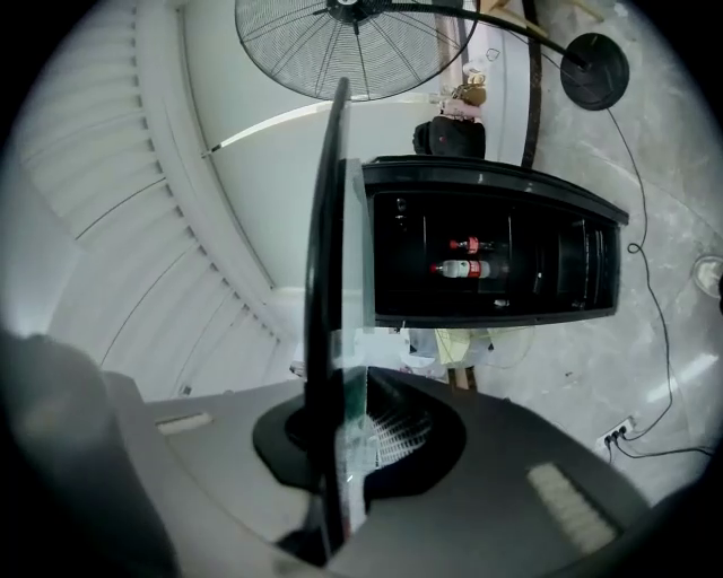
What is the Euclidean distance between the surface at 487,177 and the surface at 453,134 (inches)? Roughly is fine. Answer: I'd say 30 inches.
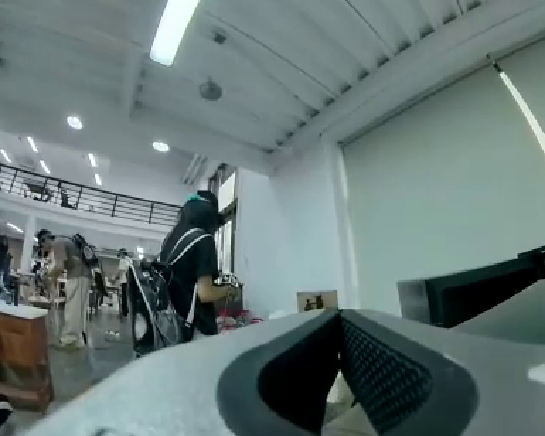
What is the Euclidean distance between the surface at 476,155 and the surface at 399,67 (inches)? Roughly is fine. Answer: I'd say 39 inches.
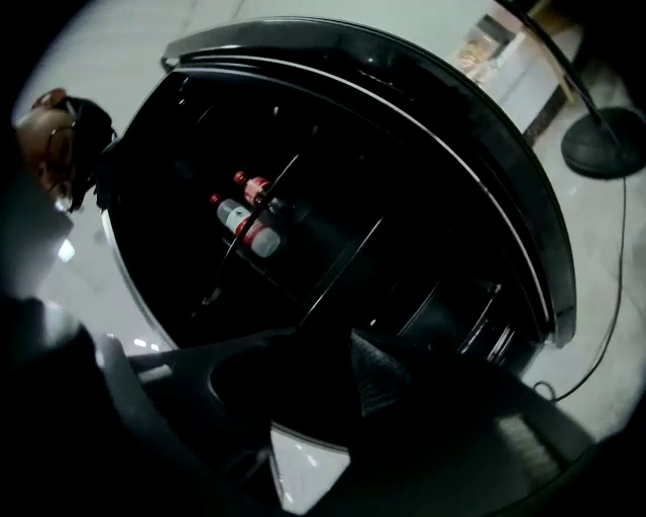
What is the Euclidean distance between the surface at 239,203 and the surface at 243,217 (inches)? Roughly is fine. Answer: I'd say 2 inches.
